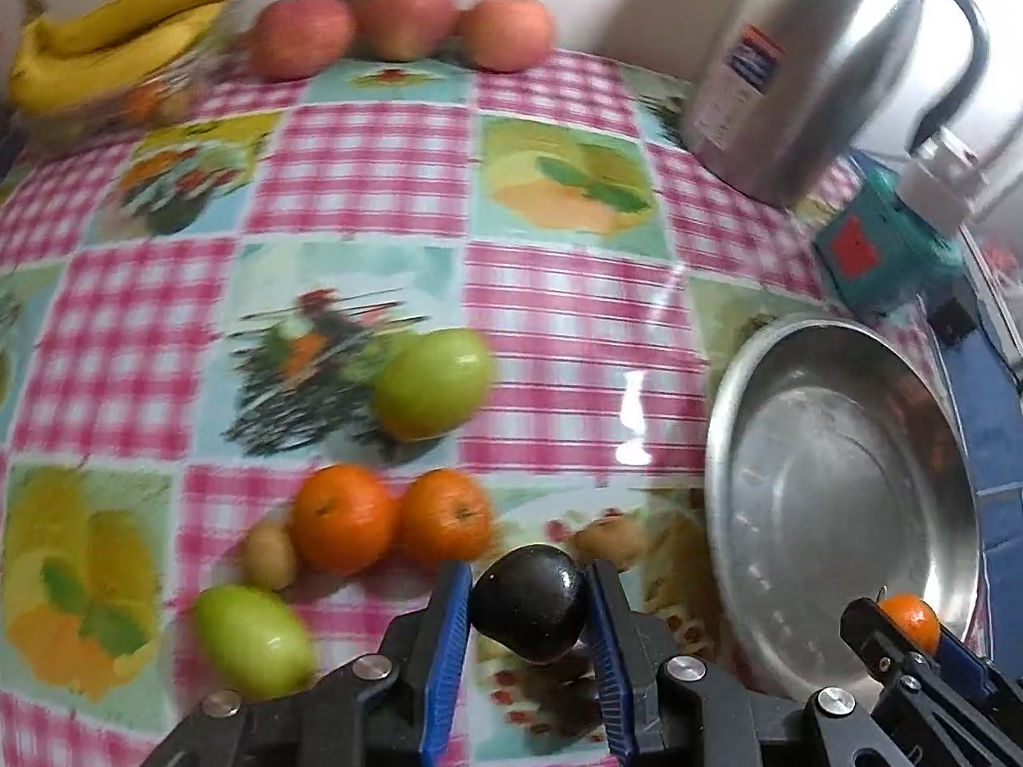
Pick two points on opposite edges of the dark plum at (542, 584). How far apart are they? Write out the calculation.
Actual span ≈ 2.8 cm
Edges: (504, 647), (564, 551)
Span in the image = √((564 - 504)² + (647 - 551)²) = 113 px
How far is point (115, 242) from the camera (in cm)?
20.7
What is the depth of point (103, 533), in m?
0.166
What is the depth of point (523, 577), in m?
0.115
